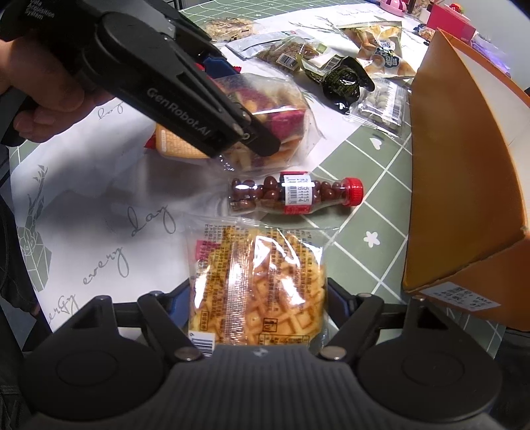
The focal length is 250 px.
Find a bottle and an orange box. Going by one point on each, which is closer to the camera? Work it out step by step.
Bottle: at (291, 193), depth ≈ 15.9 cm
Orange box: at (468, 251), depth ≈ 9.6 cm
Compare the depths: 9.6 < 15.9
Closer to the camera: orange box
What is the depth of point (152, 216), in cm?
18.0
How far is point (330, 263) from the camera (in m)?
0.169
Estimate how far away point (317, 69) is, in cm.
26.3
